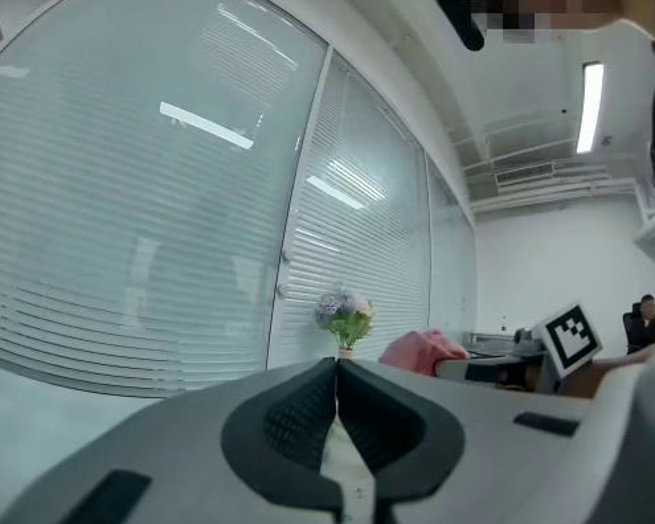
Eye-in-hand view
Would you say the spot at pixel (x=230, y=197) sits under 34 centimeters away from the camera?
no
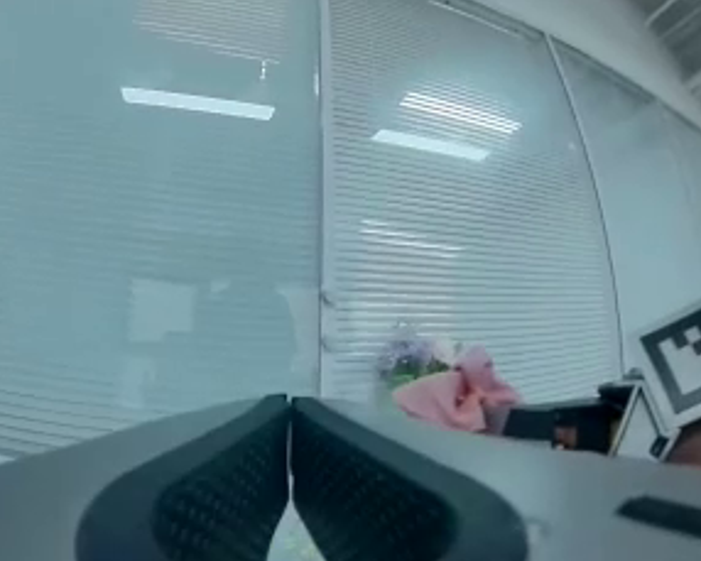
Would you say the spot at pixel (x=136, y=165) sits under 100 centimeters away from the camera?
yes
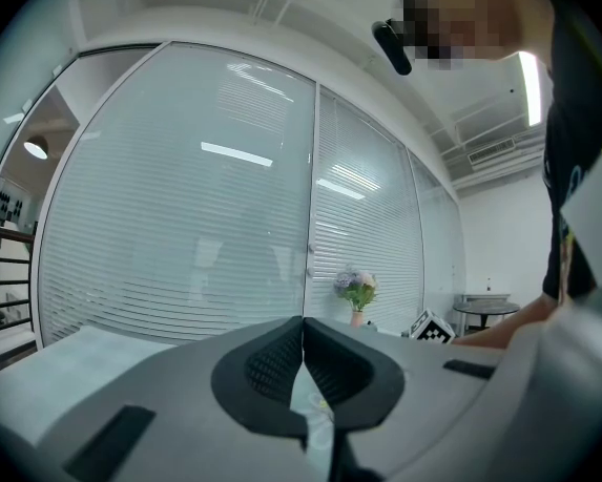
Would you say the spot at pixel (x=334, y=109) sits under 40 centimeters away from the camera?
no
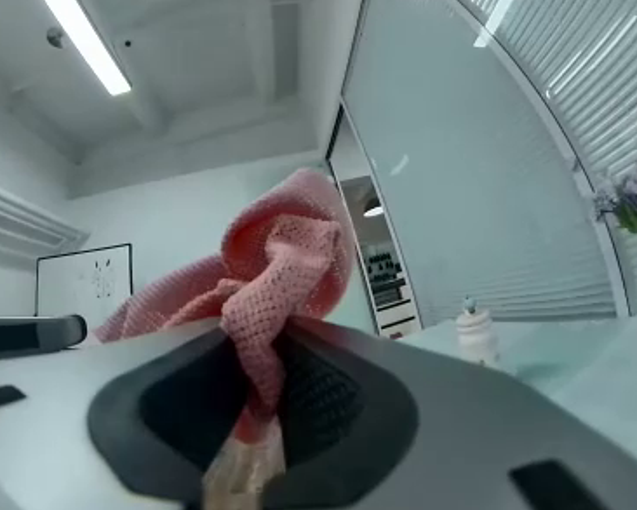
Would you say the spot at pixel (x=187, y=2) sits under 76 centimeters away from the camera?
no
